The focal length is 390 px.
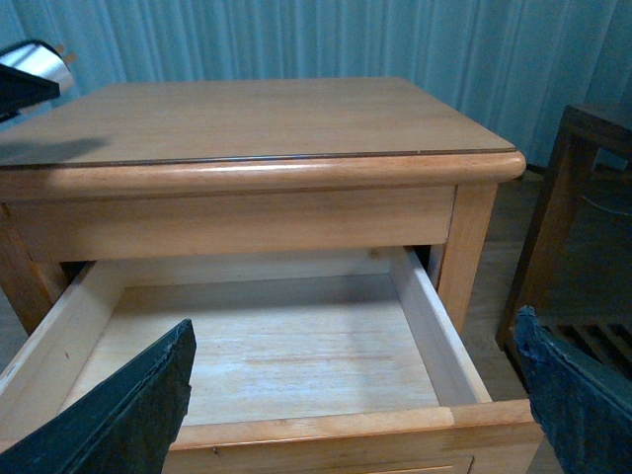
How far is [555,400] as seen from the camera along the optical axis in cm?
8.5

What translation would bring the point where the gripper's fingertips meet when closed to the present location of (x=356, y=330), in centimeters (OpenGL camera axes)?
(3.5, -7.3, -32.3)

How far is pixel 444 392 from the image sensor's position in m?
0.328

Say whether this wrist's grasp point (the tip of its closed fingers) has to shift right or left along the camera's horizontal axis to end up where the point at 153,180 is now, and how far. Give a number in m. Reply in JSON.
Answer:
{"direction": "left", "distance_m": 0.134}

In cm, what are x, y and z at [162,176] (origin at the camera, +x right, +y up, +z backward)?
(-11.9, 5.1, -30.3)

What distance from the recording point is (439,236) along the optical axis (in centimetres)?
36.4

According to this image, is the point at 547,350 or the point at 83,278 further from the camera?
the point at 83,278

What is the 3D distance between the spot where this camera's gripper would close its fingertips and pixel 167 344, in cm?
4.3

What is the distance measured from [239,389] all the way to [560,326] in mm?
728

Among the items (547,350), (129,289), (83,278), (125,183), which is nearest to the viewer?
(547,350)

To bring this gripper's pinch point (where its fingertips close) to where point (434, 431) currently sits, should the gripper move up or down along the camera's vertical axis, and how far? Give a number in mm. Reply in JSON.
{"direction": "down", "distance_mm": 83}

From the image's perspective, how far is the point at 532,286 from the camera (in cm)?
72.6

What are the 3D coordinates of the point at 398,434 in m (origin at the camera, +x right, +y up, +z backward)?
(0.045, -0.106, -0.215)

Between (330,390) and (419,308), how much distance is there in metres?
0.120

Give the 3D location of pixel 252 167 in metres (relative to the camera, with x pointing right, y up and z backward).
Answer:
(-0.050, 0.058, -0.308)

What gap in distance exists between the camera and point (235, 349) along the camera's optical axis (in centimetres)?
40.4

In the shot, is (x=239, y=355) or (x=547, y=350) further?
(x=239, y=355)

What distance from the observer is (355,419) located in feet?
0.722

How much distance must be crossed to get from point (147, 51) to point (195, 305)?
994mm

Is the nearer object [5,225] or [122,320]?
[5,225]

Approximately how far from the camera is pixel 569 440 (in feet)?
0.267

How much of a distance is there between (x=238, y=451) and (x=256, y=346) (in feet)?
0.652

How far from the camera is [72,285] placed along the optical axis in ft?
1.251

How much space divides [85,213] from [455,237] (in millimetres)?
324

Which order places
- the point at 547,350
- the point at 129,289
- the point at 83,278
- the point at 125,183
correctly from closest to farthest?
the point at 547,350 → the point at 125,183 → the point at 83,278 → the point at 129,289

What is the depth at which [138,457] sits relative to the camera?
0.074 meters

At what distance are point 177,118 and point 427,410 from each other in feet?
1.260
